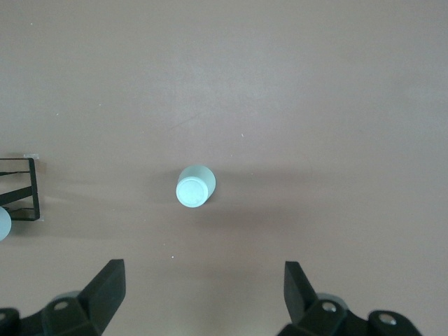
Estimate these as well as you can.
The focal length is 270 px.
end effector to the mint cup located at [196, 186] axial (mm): 305
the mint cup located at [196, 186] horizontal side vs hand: left
